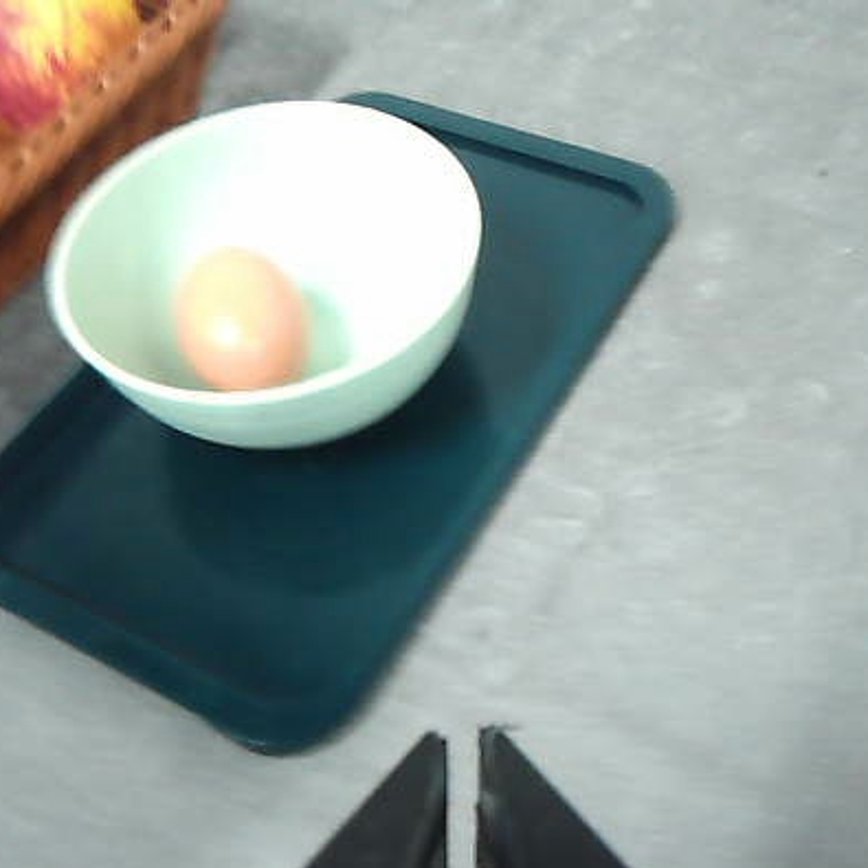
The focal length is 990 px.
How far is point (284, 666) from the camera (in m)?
0.297
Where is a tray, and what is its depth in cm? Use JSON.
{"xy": [253, 583], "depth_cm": 31.3}
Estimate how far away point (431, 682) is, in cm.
29.5
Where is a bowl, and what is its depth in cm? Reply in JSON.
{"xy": [341, 192], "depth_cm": 34.3}
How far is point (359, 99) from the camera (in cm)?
44.0
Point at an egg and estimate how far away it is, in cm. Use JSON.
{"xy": [238, 313], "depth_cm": 31.5}
